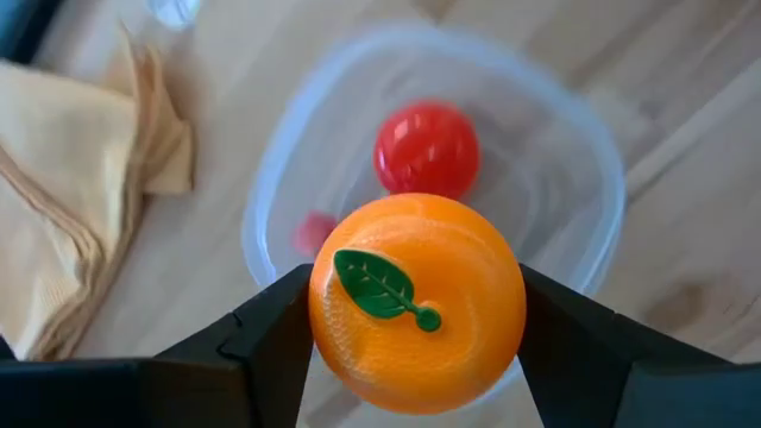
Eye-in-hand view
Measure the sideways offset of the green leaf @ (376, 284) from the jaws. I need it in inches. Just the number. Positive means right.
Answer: -0.5
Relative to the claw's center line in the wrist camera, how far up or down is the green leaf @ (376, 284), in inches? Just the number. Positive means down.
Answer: -0.7
